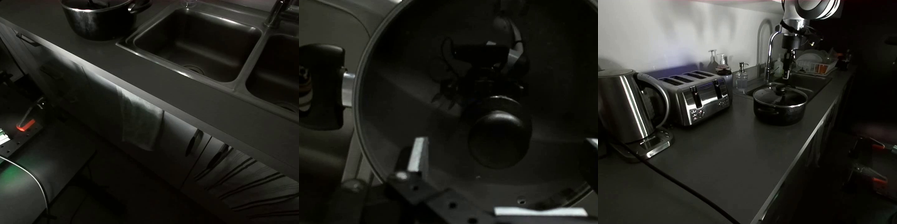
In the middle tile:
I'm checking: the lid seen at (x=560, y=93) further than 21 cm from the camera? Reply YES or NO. YES
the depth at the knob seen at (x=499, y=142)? I'd estimate 20.7 cm.
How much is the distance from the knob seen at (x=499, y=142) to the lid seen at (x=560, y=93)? roughly 15.1 cm
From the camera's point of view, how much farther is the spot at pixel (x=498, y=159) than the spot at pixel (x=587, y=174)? Looks like 5.9 cm.
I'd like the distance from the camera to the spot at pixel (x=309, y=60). Its depth is about 24.6 cm.
